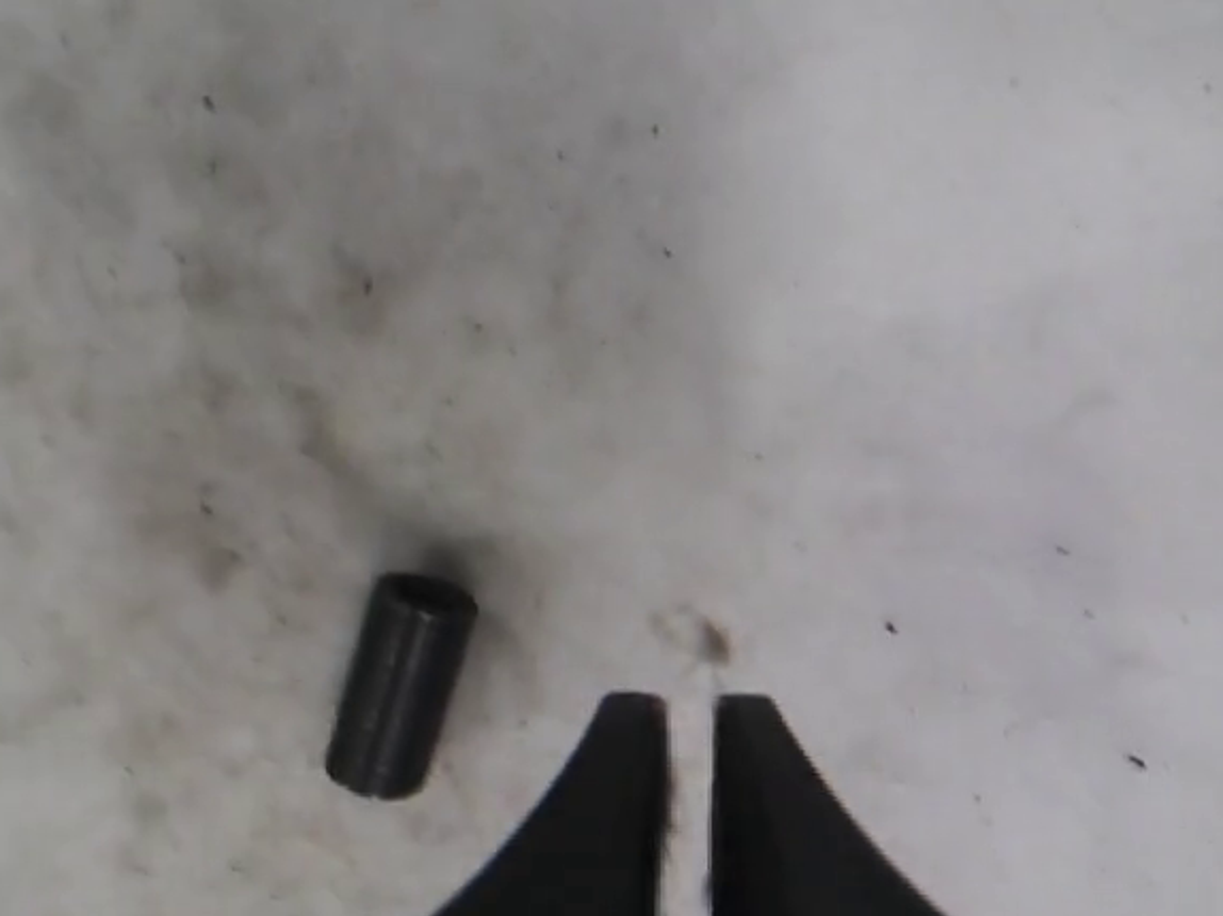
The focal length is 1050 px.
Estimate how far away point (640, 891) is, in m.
0.082
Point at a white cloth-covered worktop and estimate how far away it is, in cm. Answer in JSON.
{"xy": [987, 322], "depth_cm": 17.6}
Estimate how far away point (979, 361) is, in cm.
17.7
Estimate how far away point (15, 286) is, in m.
0.184
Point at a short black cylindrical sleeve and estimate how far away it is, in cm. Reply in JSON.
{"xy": [403, 682], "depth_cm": 17.6}
